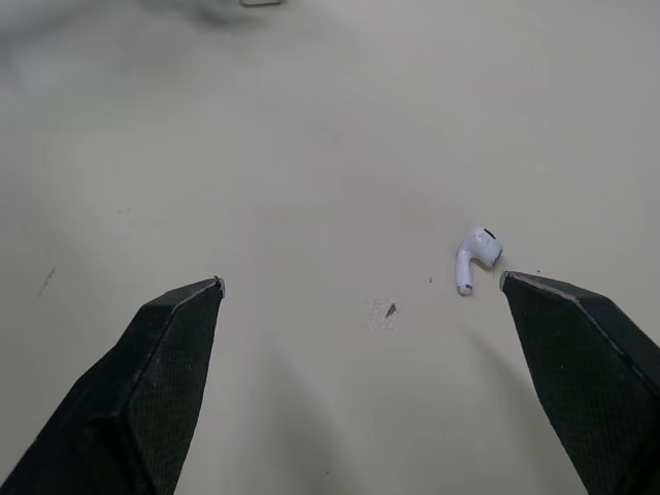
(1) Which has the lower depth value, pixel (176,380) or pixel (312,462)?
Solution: pixel (176,380)
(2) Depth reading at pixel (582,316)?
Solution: about 2.8 in
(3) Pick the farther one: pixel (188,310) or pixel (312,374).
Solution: pixel (312,374)
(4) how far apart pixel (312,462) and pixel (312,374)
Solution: about 1.2 in
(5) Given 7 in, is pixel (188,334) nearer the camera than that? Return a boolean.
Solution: true
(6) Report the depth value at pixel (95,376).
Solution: about 2.4 in
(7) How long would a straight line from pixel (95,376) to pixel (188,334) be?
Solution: about 0.8 in
